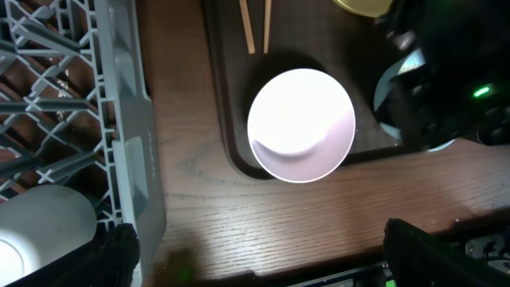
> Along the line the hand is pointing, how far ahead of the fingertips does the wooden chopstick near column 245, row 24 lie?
24.9 cm from the fingertips.
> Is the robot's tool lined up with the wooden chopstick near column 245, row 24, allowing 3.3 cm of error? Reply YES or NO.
NO
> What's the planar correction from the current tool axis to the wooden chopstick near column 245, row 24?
Move 1.3 cm left and 6.5 cm up.
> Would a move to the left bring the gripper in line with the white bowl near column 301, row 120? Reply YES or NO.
NO
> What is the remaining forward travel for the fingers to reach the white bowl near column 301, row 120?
22.3 cm ahead.
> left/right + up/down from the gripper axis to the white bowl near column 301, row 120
Go 5.5 cm right and 4.1 cm down.
